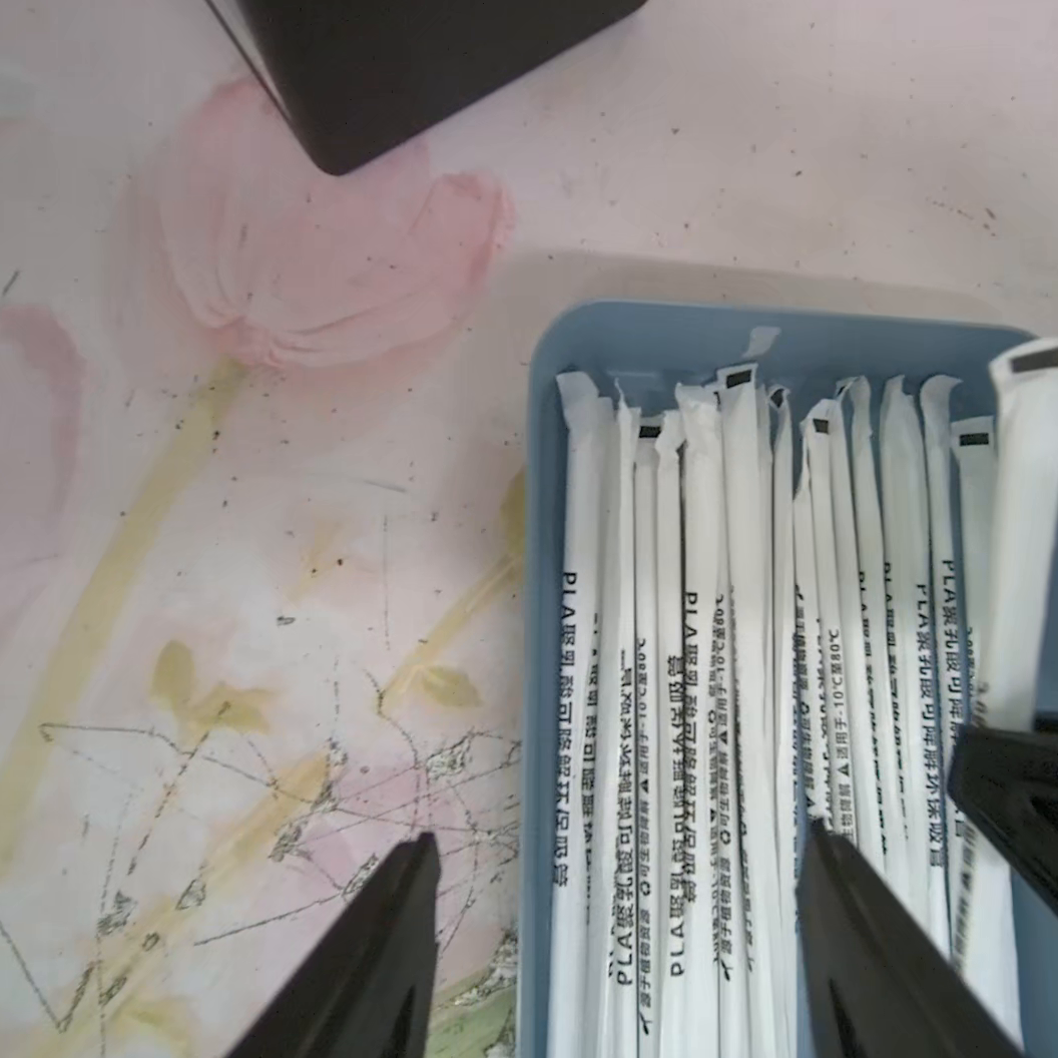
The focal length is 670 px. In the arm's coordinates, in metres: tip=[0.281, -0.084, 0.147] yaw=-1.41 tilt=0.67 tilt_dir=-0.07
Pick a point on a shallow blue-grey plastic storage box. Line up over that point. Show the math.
Shallow blue-grey plastic storage box: pixel (645, 348)
Spot straight below the gripper: (554, 744)
Offset right in the image ≈ 0.028 m
Offset up in the image ≈ 0.121 m
Image right, in the arm's axes = (cos(yaw), sin(yaw)) = (cos(-1.41), sin(-1.41)) = (0.160, -0.987)
Image up, in the arm's axes = (-sin(yaw), cos(yaw)) = (0.987, 0.160)
Move = offset right × image right + offset up × image up = 0.028 × (0.160, -0.987) + 0.121 × (0.987, 0.160) = (0.124, -0.008) m
Goal = tip + move = (0.281, -0.084) + (0.124, -0.008) = (0.405, -0.092) m
Length of the move = √(0.124² + (-0.008)²) = 0.124 m
Lined up already (within 0.02 m)? 0.124 ≥ 0.02, so no
